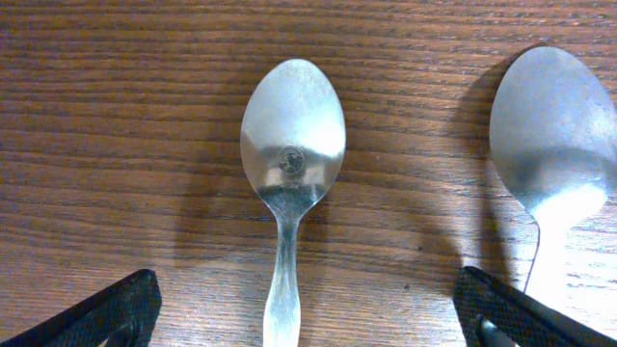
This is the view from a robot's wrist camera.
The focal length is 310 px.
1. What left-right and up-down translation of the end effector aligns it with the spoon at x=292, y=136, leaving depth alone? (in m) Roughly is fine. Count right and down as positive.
[+0.00, -0.04]
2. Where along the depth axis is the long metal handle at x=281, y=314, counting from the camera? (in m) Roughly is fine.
0.10
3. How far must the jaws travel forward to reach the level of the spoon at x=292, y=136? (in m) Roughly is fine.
0.01
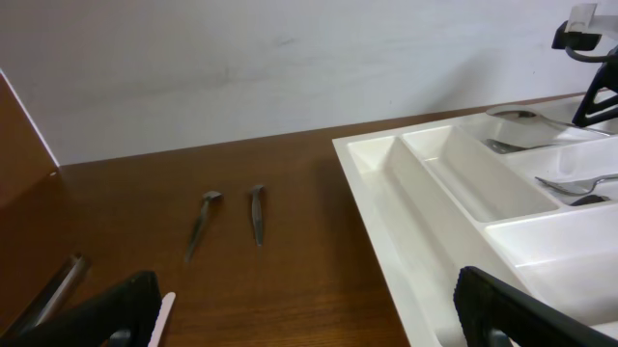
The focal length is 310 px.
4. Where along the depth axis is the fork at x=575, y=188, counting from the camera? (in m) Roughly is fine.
0.36
